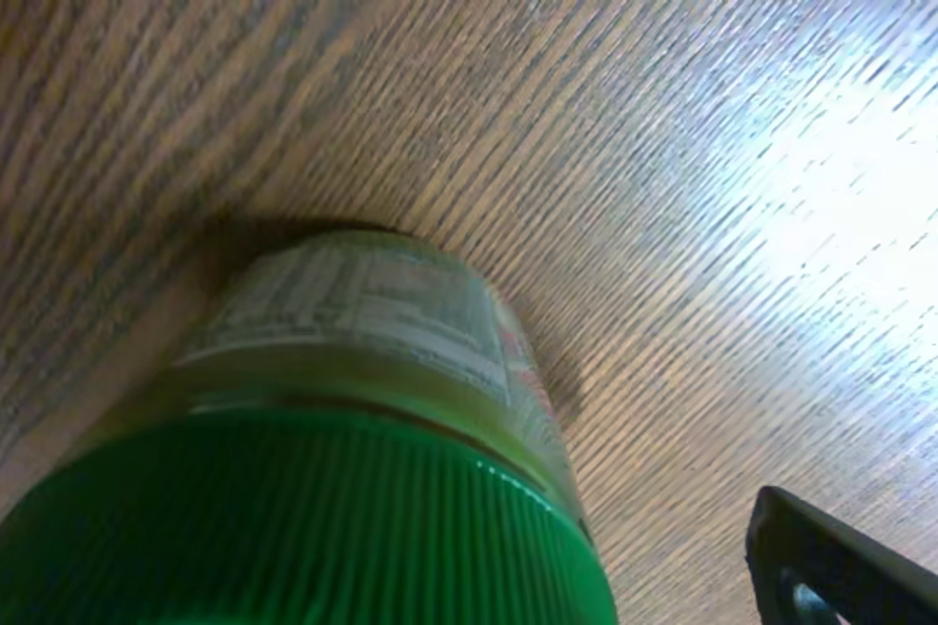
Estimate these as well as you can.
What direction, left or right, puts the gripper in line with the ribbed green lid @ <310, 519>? left
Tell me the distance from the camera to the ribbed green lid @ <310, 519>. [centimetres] 4.8
